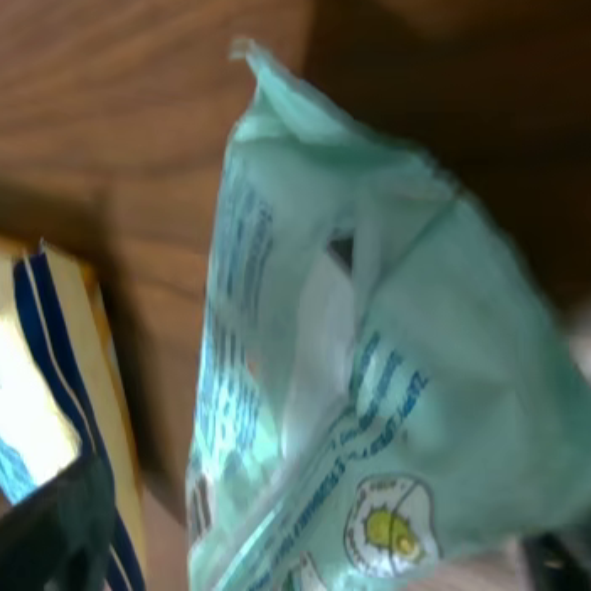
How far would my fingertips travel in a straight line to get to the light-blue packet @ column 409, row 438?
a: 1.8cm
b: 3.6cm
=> b
